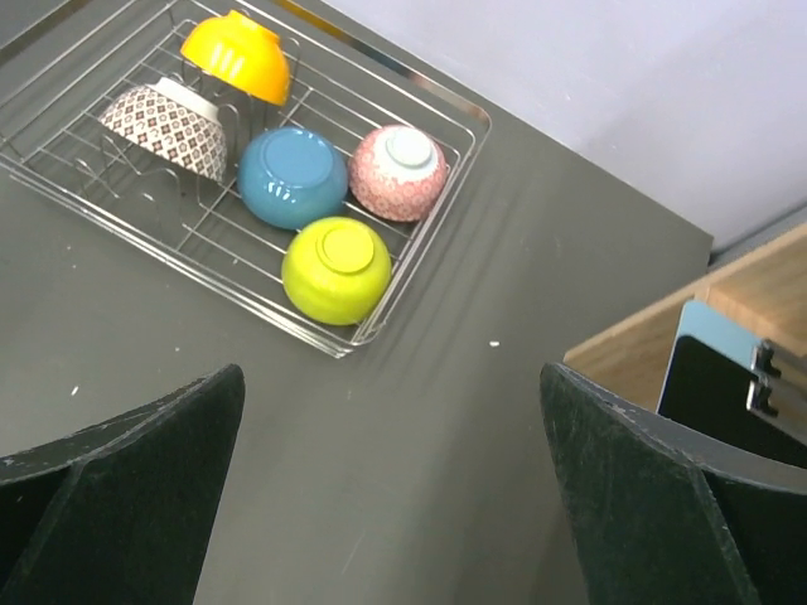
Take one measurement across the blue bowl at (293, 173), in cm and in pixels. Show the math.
True size: about 10.9 cm
Edges: (242, 196), (341, 157)
Apparent size = sqrt((341 - 242)^2 + (196 - 157)^2) = 106 px
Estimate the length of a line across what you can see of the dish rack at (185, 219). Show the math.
True size: about 51.6 cm
Edges: (34, 24), (428, 244)
Apparent size = sqrt((428 - 34)^2 + (244 - 24)^2) = 451 px
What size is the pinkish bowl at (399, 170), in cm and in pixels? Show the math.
True size: about 10.5 cm
Edges: (355, 151), (439, 193)
Apparent size = sqrt((439 - 355)^2 + (193 - 151)^2) = 94 px
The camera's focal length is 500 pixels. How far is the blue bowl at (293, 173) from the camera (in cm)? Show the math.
Distance from the camera = focal length * true size / apparent size = 500 * 10.9 / 106 = 51.4 cm
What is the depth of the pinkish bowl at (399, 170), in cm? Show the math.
Distance from the camera = focal length * true size / apparent size = 500 * 10.5 / 94 = 55.9 cm
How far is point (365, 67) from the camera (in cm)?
64.7
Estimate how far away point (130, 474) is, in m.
0.086
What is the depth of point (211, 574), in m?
0.408
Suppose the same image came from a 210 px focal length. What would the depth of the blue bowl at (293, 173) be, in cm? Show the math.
Distance from the camera = focal length * true size / apparent size = 210 * 10.9 / 106 = 21.6 cm
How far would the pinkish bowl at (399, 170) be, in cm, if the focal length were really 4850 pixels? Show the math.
Distance from the camera = focal length * true size / apparent size = 4850 * 10.5 / 94 = 541.8 cm
